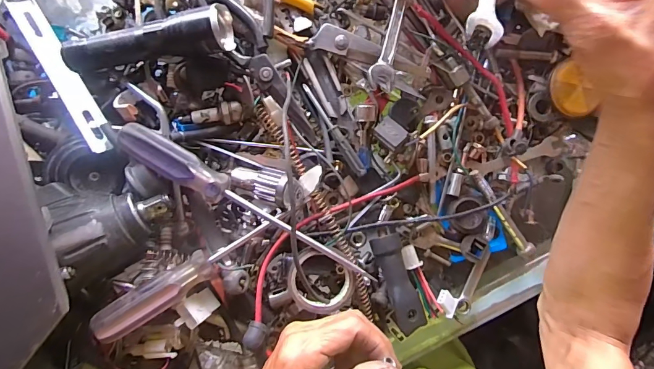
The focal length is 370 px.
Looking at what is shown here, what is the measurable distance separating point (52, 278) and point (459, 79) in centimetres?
35.4

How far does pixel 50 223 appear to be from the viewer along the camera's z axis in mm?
258

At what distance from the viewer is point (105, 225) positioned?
0.270 m

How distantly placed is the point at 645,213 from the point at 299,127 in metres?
0.262

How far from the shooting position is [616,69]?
0.689 feet

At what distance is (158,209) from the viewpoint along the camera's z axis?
300 millimetres

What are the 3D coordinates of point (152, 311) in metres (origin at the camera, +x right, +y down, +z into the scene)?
(-0.134, 0.097, 0.285)

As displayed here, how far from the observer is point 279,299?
0.340 meters

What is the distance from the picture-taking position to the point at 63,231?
261 millimetres

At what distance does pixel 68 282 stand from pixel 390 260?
250 mm

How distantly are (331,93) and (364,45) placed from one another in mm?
50

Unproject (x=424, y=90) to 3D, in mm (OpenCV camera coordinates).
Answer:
(93, -90, 353)

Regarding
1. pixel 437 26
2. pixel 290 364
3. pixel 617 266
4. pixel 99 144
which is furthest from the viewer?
pixel 437 26

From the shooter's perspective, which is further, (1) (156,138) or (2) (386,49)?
(2) (386,49)

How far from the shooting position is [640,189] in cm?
24.5

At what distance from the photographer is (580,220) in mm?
289

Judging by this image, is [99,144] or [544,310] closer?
[99,144]

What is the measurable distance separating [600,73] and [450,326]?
0.255m

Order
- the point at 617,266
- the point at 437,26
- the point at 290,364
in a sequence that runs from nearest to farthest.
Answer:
the point at 290,364 → the point at 617,266 → the point at 437,26

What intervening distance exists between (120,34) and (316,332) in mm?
271

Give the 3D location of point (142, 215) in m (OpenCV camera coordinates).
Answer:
(-0.147, 0.025, 0.294)

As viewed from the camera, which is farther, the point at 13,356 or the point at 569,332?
the point at 569,332

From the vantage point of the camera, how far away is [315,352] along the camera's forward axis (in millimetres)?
241
